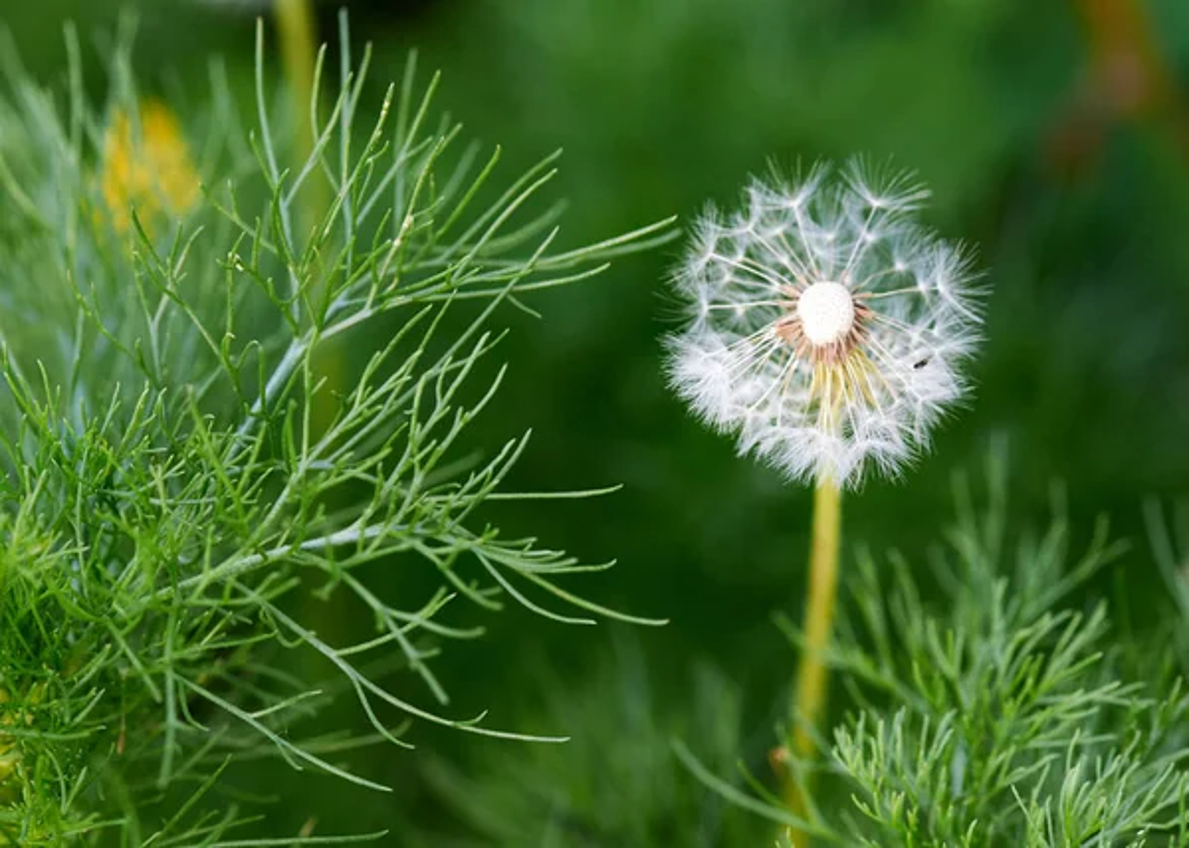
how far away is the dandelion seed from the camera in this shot 26.8 cm
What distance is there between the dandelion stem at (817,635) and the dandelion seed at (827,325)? 5.2 cm
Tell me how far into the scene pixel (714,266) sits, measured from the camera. 29.9 cm
